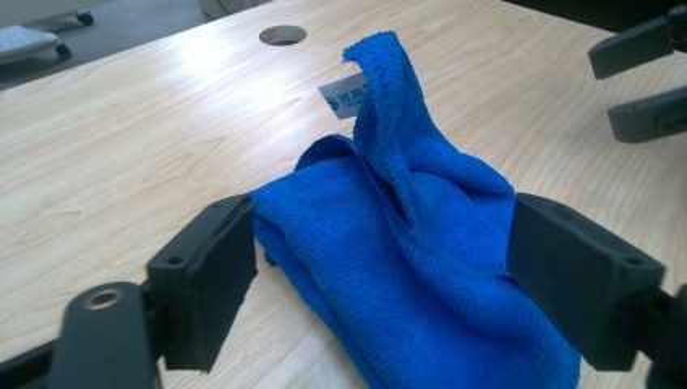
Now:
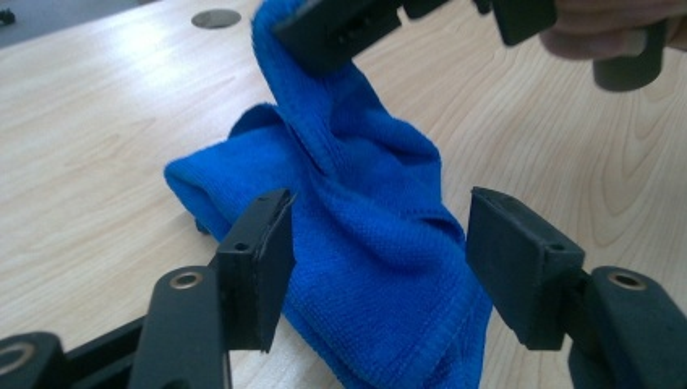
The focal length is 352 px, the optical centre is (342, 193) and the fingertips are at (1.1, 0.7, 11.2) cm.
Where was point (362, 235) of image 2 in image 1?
[446, 295]
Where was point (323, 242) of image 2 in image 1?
[399, 295]
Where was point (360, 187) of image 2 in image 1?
[434, 231]
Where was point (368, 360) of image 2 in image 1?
out of view
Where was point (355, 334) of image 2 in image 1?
out of view
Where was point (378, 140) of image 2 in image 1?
[448, 176]
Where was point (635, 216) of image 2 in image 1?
out of view
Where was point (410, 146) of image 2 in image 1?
[483, 183]
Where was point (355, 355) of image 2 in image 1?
out of view
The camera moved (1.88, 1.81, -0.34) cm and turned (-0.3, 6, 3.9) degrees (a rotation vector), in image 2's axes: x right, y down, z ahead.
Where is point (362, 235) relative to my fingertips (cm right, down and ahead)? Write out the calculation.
Match in image 1: (446, 295)
Lens distortion: small
Without the rotation = (446, 295) rotated by (0.3, -6, -3.9) degrees = (413, 285)
Disparity in x = 413 − 362 = 51 px
Pixels from centre = 413 − 342 = 71 px
Depth = (focal length × move right − pixels from centre × move ahead) / disparity = (352 × 1.88 − 71 × (-0.34)) / 51 = (661.76 − (-24.14)) / 51 = 685.9 / 51 = 13.4 cm
Right of the camera = (x − centre x) × depth / focal length = (362 − 342) × 13.4 / 352 = 0.8 cm
Down from the camera = (y − centre y) × depth / focal length = (235 − 193) × 13.4 / 352 = 1.6 cm
From the fingertips = (right, down, depth) − fingertips = (0.8, 1.6, 13.4) − (1.1, 0.7, 11.2) = (-0.3, 0.9, 2.2) cm
Between the fingers? no
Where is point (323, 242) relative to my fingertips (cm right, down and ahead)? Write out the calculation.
Match in image 1: (399, 295)
Lens distortion: small
Without the rotation = (399, 295) rotated by (0.3, -6, -3.9) degrees = (368, 289)
Disparity in y = 289 − 242 = 47 px
Pixels from centre = 289 − 193 = 96 px
Depth = (focal length × move down − pixels from centre × move ahead) / disparity = (352 × 1.81 − 96 × (-0.34)) / 47 = (637.12 − (-32.64)) / 47 = 669.76 / 47 = 14.3 cm
Right of the camera = (x − centre x) × depth / focal length = (323 − 342) × 14.3 / 352 = -0.8 cm
Down from the camera = (y − centre y) × depth / focal length = (242 − 193) × 14.3 / 352 = 2.0 cm
From the fingertips = (right, down, depth) − fingertips = (-0.8, 2.0, 14.3) − (1.1, 0.7, 11.2) = (-1.9, 1.3, 3.1) cm
Between the fingers? no
